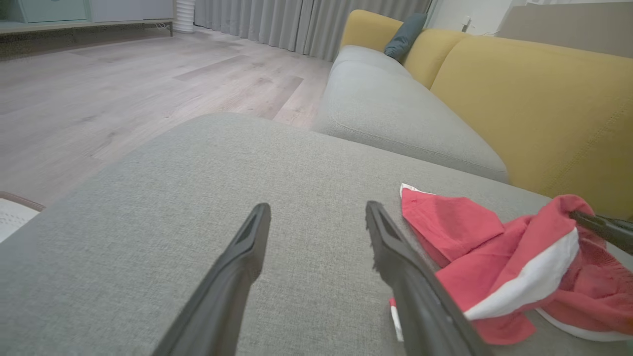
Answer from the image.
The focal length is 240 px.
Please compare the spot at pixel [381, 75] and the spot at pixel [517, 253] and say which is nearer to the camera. The spot at pixel [517, 253].
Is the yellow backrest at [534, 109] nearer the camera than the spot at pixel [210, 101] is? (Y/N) Y.
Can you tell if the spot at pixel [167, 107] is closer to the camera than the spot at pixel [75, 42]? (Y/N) Y.
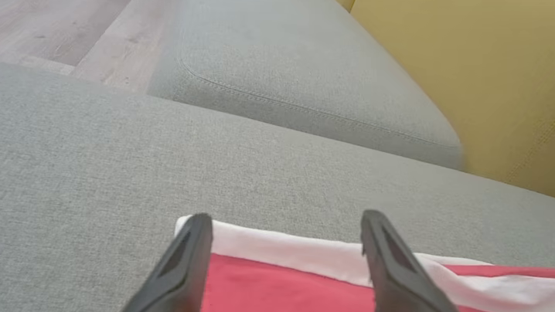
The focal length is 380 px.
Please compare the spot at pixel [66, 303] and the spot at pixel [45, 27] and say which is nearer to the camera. The spot at pixel [66, 303].
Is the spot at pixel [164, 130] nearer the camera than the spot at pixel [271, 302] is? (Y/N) N.
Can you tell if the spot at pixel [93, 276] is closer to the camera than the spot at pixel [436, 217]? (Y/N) Y.
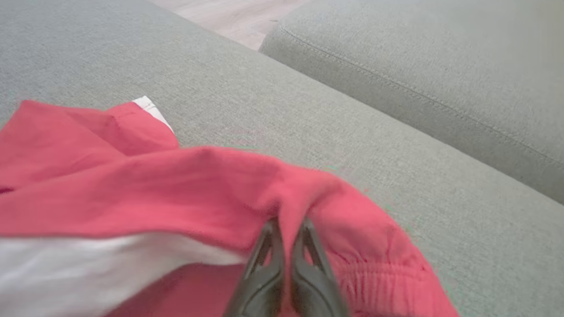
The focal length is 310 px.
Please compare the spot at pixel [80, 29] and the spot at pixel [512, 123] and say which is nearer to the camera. The spot at pixel [80, 29].
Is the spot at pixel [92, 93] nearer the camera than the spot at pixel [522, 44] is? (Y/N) Y.
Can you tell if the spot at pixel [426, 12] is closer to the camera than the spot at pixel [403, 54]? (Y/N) N.
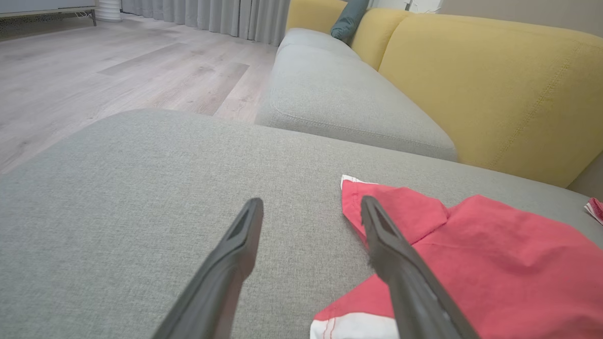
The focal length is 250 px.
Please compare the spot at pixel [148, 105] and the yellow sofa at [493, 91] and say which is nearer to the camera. The yellow sofa at [493, 91].
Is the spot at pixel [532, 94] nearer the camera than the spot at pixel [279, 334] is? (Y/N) N.
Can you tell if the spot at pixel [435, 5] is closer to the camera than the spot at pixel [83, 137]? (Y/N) N.
